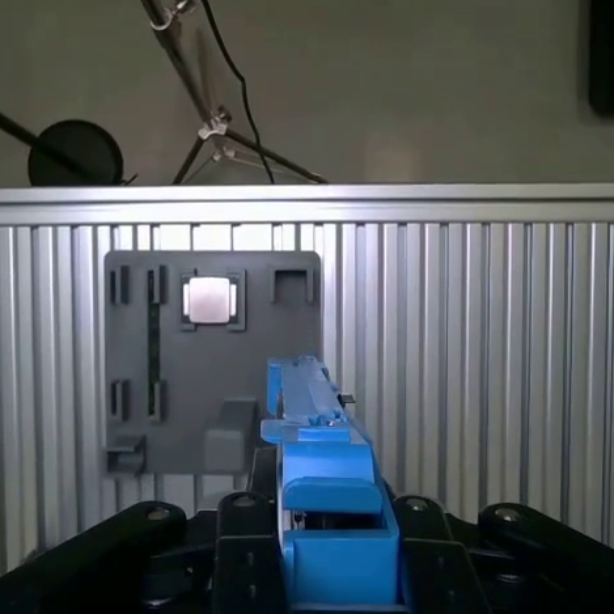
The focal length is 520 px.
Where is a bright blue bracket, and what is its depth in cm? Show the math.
Location: (327, 473)
Endpoints: (280, 491), (379, 474)
Apparent size = sqrt((379 - 280)^2 + (491 - 474)^2) = 100 px
Real size: about 2.2 cm
Depth = focal length * real size / apparent size = 520 * 2.2 / 100 = 11.4 cm
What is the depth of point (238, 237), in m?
0.501
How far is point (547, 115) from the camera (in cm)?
127.6
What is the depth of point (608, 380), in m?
0.492
